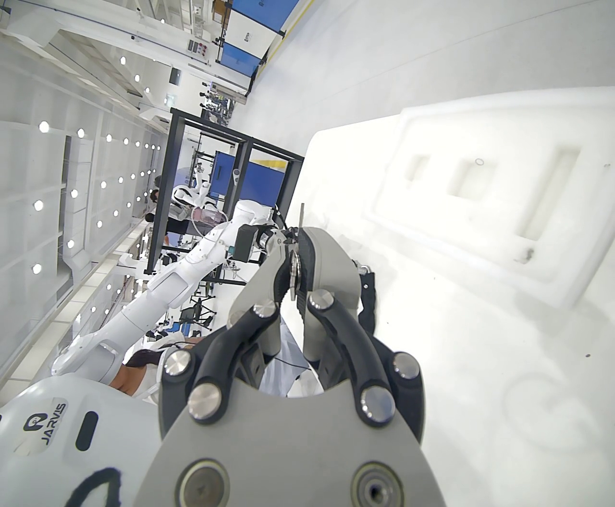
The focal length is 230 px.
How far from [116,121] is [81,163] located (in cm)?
145.0

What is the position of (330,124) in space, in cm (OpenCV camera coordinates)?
(24.5, -101.5, 188.2)

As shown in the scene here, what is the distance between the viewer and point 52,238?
3.73 m

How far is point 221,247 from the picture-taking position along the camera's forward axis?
60.2cm

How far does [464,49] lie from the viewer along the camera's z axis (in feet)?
3.13

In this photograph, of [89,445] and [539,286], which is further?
[89,445]

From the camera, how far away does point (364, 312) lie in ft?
1.41

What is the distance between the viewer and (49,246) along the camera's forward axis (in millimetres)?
3707

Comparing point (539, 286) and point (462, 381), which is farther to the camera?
point (462, 381)

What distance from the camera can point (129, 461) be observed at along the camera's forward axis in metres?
0.33

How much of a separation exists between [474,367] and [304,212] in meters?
0.57

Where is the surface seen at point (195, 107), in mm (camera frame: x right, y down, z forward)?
(-2835, -3722, 6007)

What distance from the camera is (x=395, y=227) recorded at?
37.3 cm

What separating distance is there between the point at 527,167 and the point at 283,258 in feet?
0.98

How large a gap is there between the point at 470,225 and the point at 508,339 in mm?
138

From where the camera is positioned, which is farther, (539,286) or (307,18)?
(307,18)

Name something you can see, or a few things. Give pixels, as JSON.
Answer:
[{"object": "thin metal key", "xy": [302, 215]}]

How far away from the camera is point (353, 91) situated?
1.68 metres
